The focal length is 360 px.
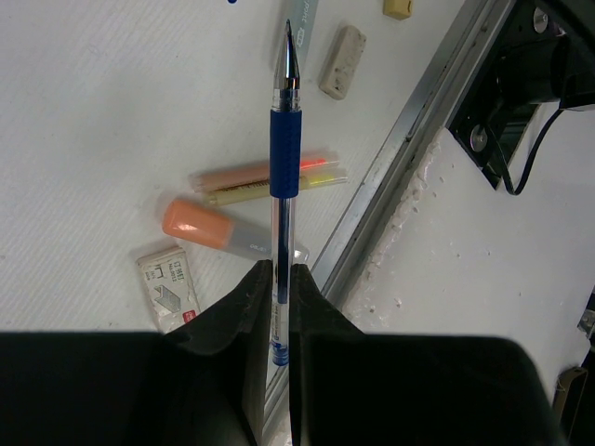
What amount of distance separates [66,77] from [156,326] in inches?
6.37

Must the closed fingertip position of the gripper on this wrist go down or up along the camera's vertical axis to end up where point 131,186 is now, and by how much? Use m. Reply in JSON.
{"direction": "up", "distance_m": 0.044}

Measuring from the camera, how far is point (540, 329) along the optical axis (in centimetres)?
55.6

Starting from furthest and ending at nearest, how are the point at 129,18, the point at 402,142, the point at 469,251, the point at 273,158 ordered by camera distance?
1. the point at 469,251
2. the point at 402,142
3. the point at 129,18
4. the point at 273,158

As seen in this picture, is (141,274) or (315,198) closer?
(141,274)

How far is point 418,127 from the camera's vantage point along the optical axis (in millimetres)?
353

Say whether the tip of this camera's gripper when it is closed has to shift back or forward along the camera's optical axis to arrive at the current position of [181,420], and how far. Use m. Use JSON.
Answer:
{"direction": "back", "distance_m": 0.099}

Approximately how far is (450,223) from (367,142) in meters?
0.149

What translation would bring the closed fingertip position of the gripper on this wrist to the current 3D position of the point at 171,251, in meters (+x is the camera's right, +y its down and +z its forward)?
(-0.075, -0.002, 0.090)

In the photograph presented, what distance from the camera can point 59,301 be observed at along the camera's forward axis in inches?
8.66

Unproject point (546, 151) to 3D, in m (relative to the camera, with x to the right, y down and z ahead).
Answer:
(0.332, -0.101, 0.473)

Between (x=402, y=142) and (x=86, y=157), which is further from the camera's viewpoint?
(x=402, y=142)

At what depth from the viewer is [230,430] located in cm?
7.4

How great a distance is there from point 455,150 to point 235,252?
0.858 feet

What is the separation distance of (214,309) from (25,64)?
192 mm

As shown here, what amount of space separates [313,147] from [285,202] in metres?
0.177

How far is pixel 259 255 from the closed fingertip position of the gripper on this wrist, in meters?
0.124

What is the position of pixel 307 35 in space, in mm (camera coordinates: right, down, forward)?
(10, -141, 263)

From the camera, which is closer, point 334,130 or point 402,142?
point 334,130

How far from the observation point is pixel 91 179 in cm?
21.8

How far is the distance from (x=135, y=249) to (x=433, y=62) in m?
0.314

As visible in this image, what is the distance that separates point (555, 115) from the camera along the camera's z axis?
46.2cm

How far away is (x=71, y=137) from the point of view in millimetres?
209

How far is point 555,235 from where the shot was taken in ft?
1.726

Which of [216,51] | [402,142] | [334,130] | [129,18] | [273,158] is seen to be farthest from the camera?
[402,142]

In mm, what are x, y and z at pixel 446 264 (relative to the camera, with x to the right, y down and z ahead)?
(171, 40, 406)

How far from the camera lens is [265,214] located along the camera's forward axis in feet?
0.922
